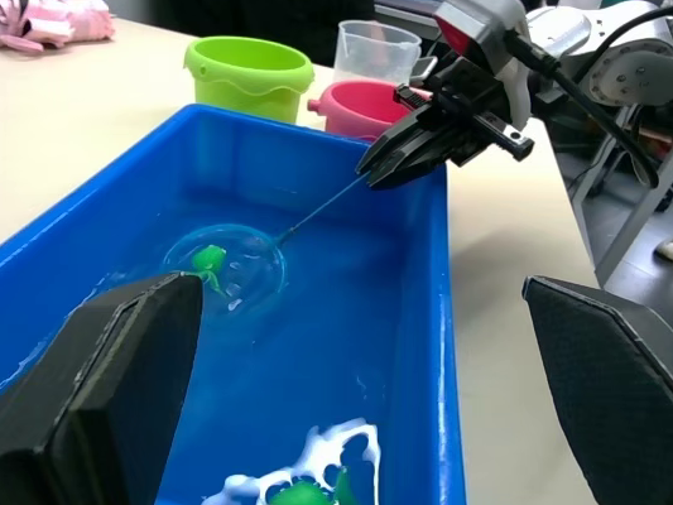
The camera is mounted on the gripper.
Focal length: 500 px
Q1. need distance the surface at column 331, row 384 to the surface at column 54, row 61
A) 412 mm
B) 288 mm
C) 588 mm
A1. C

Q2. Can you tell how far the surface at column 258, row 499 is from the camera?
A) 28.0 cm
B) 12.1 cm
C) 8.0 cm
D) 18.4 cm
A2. D

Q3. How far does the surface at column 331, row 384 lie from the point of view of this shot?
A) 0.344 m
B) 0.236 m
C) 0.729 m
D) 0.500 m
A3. B

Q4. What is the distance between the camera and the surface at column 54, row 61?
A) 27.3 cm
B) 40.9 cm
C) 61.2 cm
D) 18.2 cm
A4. C

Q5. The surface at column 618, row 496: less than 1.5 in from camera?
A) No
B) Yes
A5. A

